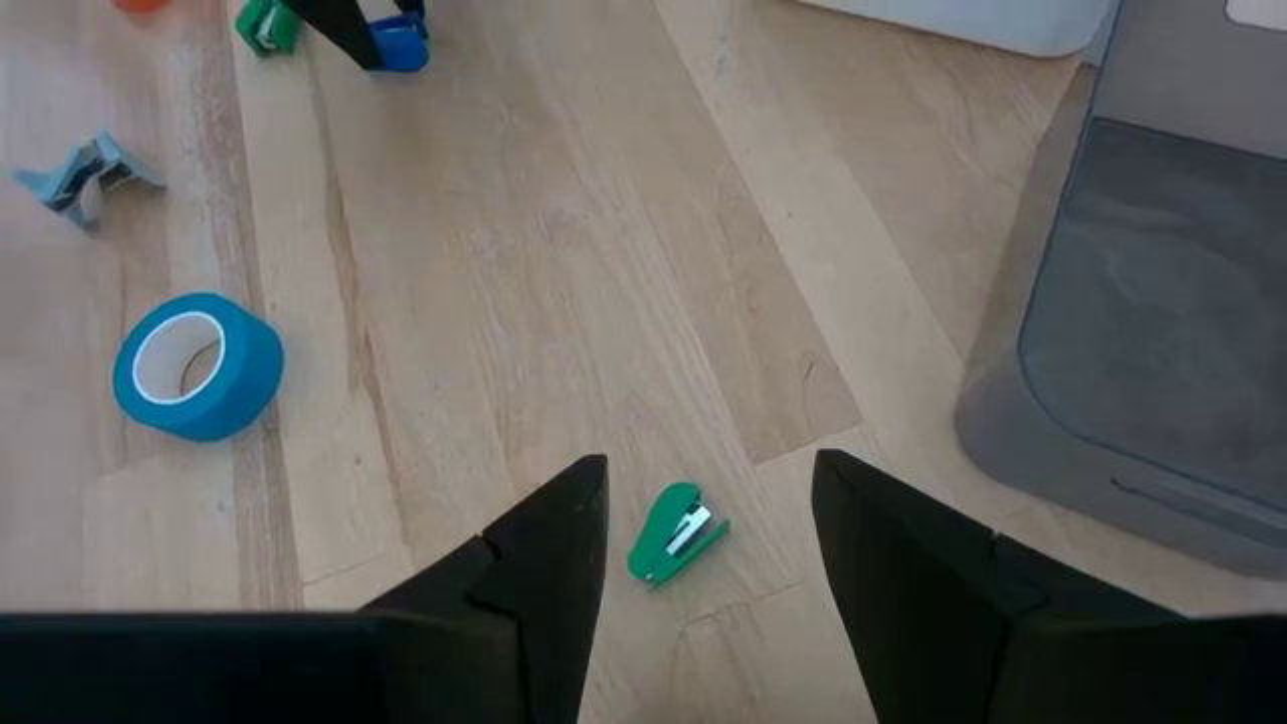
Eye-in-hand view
* **grip width for the blue tape at pixel (198, 320):** 6.5cm.
* **the grey bin at pixel (1123, 405) z-depth:** 24.7cm.
* **the blue tape at pixel (198, 320) depth value:** 28.8cm.
